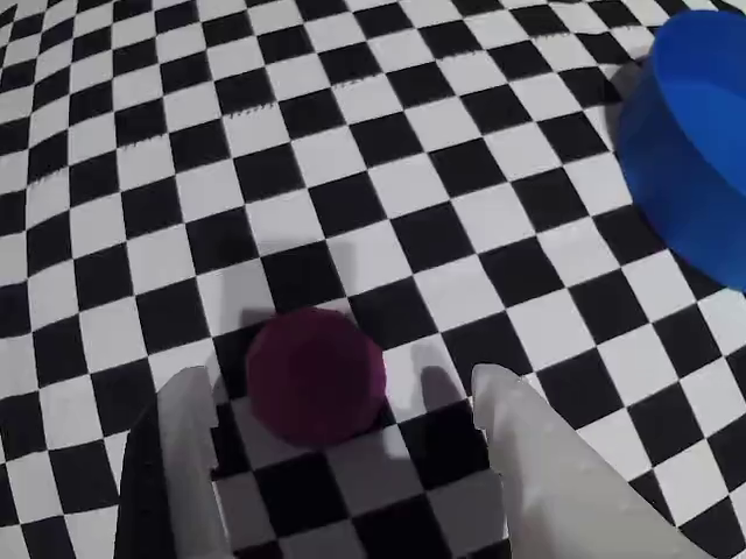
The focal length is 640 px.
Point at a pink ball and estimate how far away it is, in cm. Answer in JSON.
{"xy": [315, 375], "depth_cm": 14.1}
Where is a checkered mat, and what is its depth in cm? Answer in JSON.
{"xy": [384, 176], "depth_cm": 20.1}
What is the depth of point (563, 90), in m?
0.223
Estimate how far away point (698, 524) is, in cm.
15.3
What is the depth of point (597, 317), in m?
0.182
